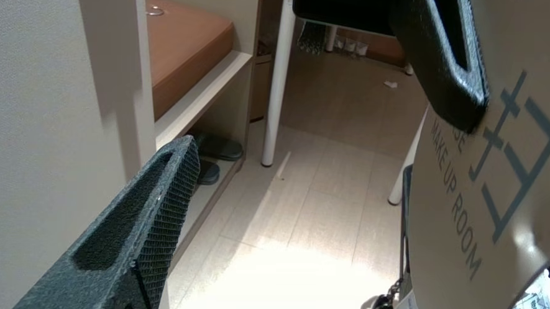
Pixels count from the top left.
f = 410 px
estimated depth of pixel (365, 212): 130 cm
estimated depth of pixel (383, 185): 141 cm
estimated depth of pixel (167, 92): 89 cm
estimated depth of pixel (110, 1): 36 cm
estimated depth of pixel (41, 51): 31 cm
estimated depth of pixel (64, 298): 7 cm
